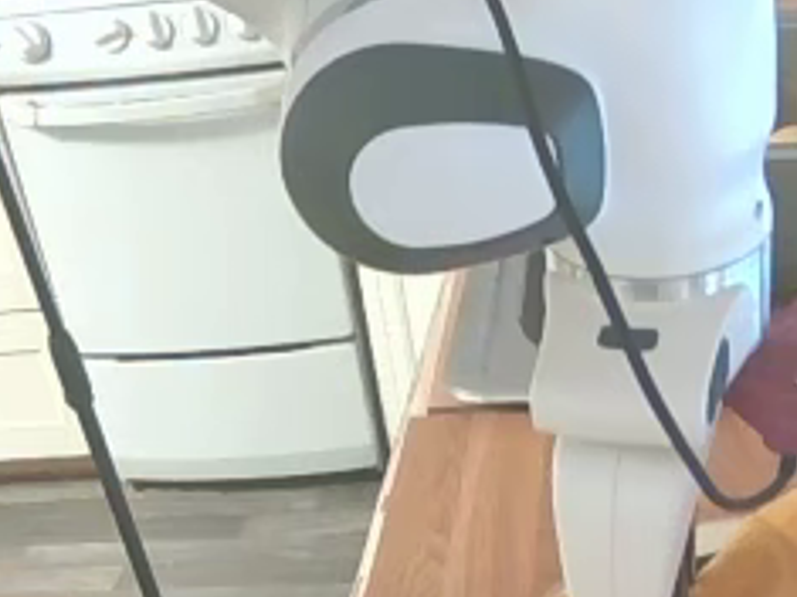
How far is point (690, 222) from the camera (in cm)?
46.5
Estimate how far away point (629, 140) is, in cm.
44.4
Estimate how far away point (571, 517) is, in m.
0.479
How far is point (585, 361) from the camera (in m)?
0.470
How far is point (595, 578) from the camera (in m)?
0.488
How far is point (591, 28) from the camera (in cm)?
42.5
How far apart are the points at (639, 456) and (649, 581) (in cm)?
4.9
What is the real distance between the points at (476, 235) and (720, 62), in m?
0.099
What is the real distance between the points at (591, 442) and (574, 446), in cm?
0.6
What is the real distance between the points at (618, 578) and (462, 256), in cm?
13.3
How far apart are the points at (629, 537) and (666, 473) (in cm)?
2.9
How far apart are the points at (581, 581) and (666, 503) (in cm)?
5.0
